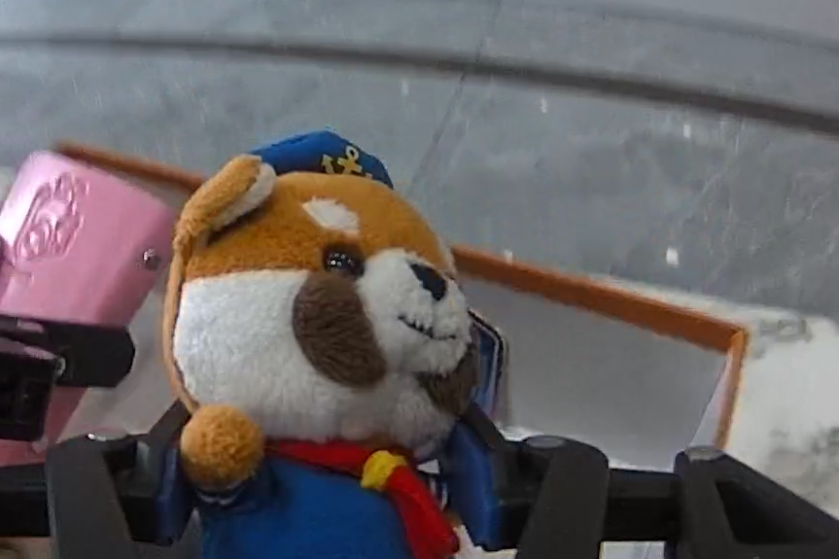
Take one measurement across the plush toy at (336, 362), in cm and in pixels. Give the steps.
True size ≈ 4.8 cm
Opposite edges: (167, 362), (475, 362)
Apparent size = 475 − 167 = 308 px
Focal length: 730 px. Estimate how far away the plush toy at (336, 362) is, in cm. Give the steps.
Distance = focal length × true size / apparent size = 730 × 4.8 / 308 = 11.4 cm
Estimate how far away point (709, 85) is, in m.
1.00
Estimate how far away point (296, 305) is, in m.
0.11
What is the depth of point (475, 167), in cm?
99.2
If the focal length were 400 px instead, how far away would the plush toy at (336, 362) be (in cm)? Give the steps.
Distance = focal length × true size / apparent size = 400 × 4.8 / 308 = 6.2 cm
